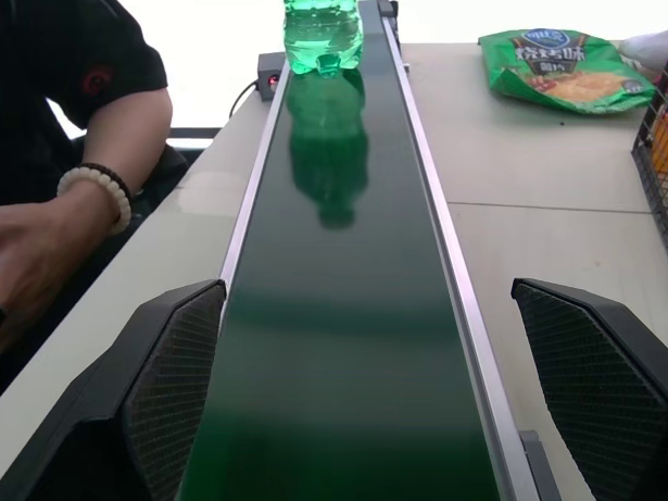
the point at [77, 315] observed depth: 27.5 cm
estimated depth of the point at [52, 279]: 34.4 cm
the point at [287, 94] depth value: 32.5 cm
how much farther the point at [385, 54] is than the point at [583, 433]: 29.5 cm
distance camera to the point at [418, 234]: 18.3 cm
